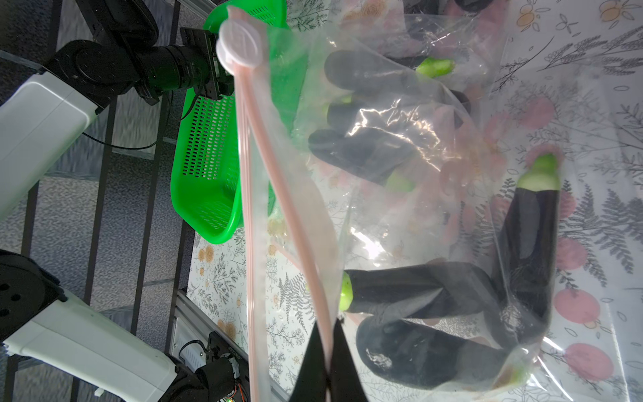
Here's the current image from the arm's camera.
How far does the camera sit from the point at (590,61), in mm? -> roughly 196 mm
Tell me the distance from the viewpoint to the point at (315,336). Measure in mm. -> roughly 81 mm
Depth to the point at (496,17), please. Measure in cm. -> roughly 24 cm
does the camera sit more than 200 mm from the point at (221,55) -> no
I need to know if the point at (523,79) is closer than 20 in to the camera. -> yes
